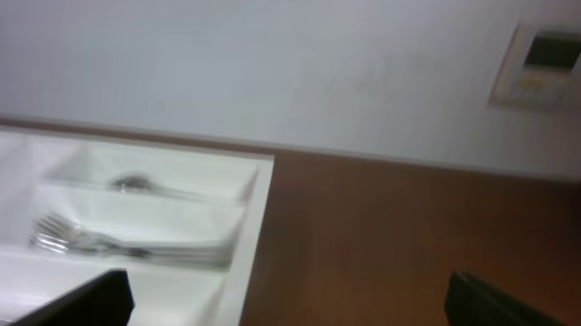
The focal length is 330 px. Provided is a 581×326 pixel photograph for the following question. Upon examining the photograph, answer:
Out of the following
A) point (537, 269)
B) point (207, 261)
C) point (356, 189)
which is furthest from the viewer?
point (356, 189)

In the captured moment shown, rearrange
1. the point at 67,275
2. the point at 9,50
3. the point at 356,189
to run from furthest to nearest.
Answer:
the point at 9,50
the point at 356,189
the point at 67,275

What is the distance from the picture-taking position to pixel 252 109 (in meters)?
0.61

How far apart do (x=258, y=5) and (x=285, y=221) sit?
0.36 meters

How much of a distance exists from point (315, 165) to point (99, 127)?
428mm

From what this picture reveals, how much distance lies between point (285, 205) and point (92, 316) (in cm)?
38.9

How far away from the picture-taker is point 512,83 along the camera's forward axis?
0.57 meters

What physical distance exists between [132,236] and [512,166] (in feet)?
2.20

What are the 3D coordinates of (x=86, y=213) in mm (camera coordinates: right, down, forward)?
(-233, 57, 370)

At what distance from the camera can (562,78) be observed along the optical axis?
562 millimetres

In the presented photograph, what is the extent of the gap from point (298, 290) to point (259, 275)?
0.143 feet

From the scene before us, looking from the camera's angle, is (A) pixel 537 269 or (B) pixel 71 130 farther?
(B) pixel 71 130

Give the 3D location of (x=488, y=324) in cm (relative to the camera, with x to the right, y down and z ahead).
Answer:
(4.5, 3.7, 7.5)

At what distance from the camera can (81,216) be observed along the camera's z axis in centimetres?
37.2

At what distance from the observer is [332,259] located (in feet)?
1.23

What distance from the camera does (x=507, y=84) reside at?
57.3cm

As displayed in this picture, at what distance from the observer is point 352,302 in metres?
0.32

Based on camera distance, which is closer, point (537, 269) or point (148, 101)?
point (537, 269)

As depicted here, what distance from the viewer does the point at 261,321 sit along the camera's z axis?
29.3cm

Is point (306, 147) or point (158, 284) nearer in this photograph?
point (158, 284)

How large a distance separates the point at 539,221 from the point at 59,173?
684 millimetres

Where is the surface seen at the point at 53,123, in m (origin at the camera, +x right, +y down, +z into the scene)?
(-0.467, -0.079, 0.635)

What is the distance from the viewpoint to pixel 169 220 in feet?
1.21
